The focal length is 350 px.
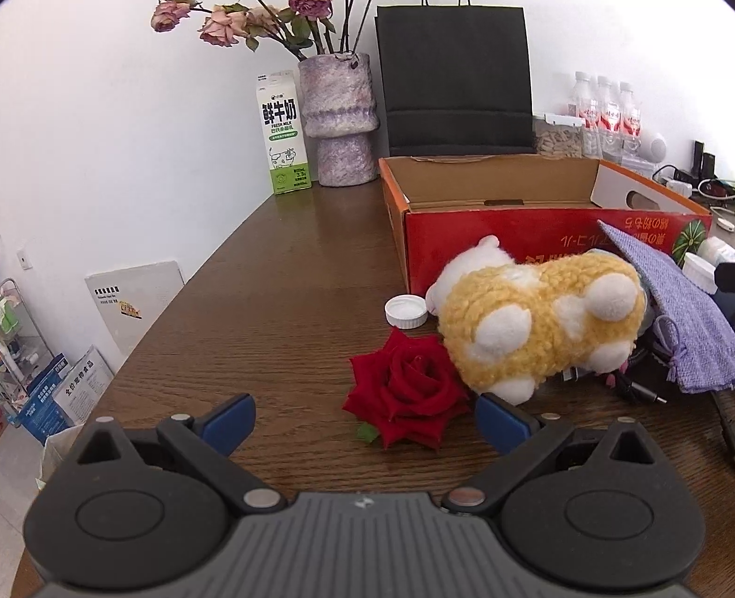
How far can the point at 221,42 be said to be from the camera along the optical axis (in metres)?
0.374

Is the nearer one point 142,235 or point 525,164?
point 525,164

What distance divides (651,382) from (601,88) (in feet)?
2.229

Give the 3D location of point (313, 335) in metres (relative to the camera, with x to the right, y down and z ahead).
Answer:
(-0.038, 0.025, 0.241)

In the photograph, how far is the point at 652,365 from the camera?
0.160 meters

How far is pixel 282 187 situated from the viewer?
60.9 cm

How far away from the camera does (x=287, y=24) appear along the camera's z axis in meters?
0.452

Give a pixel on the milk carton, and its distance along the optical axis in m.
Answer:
[283,135], 0.562 m

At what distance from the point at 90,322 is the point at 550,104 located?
58.97 inches

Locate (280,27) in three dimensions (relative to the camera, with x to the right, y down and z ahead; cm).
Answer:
(-14.4, -45.7, 44.3)

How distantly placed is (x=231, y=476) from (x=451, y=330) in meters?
0.108

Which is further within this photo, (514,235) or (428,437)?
(514,235)

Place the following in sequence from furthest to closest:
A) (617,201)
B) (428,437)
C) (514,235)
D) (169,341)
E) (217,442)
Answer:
(617,201), (169,341), (514,235), (428,437), (217,442)

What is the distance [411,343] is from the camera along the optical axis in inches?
6.52

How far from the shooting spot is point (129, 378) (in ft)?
0.709

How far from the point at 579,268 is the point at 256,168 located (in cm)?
69.9

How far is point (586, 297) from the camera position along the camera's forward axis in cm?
12.1

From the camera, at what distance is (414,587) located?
0.036 metres
